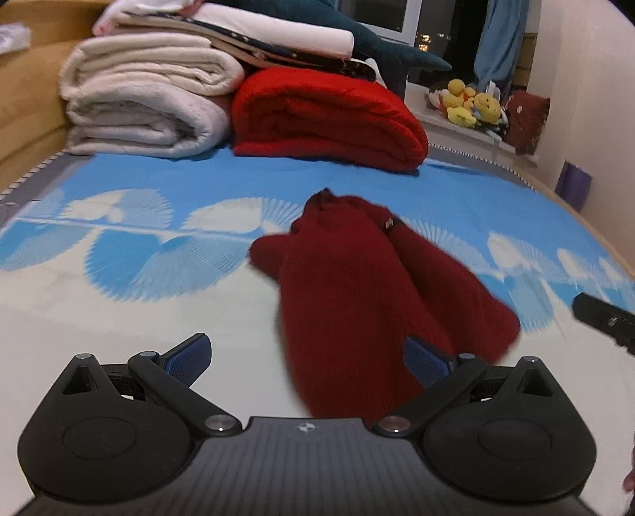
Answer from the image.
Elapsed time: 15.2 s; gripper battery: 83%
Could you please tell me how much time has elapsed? 15.2 seconds
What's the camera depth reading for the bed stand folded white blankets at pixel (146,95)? approximately 60.2 centimetres
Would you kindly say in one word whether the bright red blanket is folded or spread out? Folded
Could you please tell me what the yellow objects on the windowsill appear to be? They appear to be soft plush toys.
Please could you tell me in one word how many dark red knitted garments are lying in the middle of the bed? One
